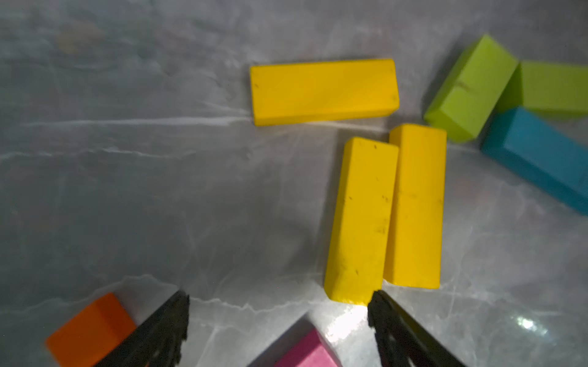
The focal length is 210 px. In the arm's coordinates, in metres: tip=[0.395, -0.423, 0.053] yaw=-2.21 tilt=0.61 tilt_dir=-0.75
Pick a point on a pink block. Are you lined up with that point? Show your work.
Pink block: at (306, 352)
Going straight down, the gripper lands at: (280, 278)
Offset right in the image ≈ 0.013 m
Offset up in the image ≈ -0.035 m
Image right, in the arm's axes = (cos(yaw), sin(yaw)) = (cos(-2.21), sin(-2.21)) = (-0.597, -0.803)
Image up, in the arm's axes = (-sin(yaw), cos(yaw)) = (0.803, -0.597)
Move = offset right × image right + offset up × image up = 0.013 × (-0.597, -0.803) + (-0.035) × (0.803, -0.597) = (-0.036, 0.010) m
Target = tip + move = (0.395, -0.423) + (-0.036, 0.010) = (0.359, -0.413) m
Distance to move = √((-0.036)² + 0.010²) = 0.037 m
Lined up (within 0.02 m)? 0.037 ≥ 0.02, so no
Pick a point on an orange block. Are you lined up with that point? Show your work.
Orange block: at (89, 330)
Going straight down, the gripper lands at: (280, 278)
Offset right in the image ≈ -0.100 m
Offset up in the image ≈ -0.018 m
Image right, in the arm's axes = (cos(yaw), sin(yaw)) = (cos(-2.21), sin(-2.21)) = (-0.597, -0.803)
Image up, in the arm's axes = (-sin(yaw), cos(yaw)) = (0.803, -0.597)
Move = offset right × image right + offset up × image up = -0.100 × (-0.597, -0.803) + (-0.018) × (0.803, -0.597) = (0.045, 0.091) m
Target = tip + move = (0.395, -0.423) + (0.045, 0.091) = (0.440, -0.332) m
Distance to move = √(0.045² + 0.091²) = 0.102 m
Lined up (within 0.02 m)? 0.102 ≥ 0.02, so no
